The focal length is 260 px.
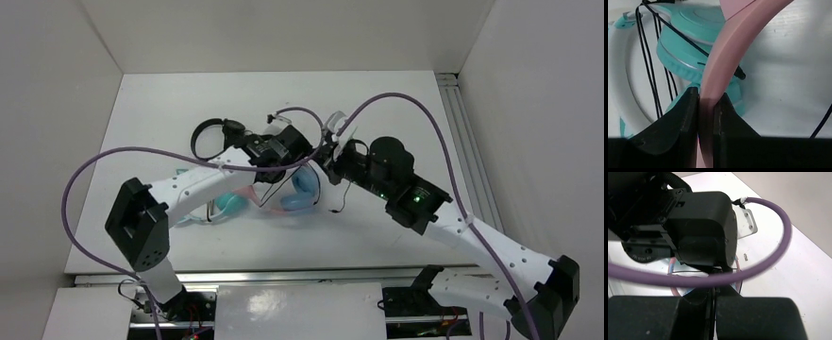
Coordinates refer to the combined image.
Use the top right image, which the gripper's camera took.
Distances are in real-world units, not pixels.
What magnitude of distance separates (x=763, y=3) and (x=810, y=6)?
0.506 ft

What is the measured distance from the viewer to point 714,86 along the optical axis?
11.8cm

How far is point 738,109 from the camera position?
25.1 centimetres

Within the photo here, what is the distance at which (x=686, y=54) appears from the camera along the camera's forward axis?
217 millimetres

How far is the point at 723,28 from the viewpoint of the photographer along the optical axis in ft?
0.38

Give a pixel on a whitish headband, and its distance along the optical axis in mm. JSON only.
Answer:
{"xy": [617, 74], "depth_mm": 346}

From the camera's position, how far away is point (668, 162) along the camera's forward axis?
49mm

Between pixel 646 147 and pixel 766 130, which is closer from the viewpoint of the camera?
pixel 646 147

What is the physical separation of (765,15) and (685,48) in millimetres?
122

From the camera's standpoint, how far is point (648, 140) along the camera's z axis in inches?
3.13

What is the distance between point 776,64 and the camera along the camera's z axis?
26.4cm

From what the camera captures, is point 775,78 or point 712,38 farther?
point 775,78

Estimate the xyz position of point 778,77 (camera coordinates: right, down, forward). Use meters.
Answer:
(0.059, -0.007, 0.266)

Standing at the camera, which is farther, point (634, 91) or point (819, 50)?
point (634, 91)

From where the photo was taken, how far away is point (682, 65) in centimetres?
22.3

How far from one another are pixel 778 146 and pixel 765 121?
25.5 cm

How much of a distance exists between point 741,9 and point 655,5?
0.17 m

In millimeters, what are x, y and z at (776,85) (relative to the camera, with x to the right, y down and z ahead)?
(58, 1, 269)
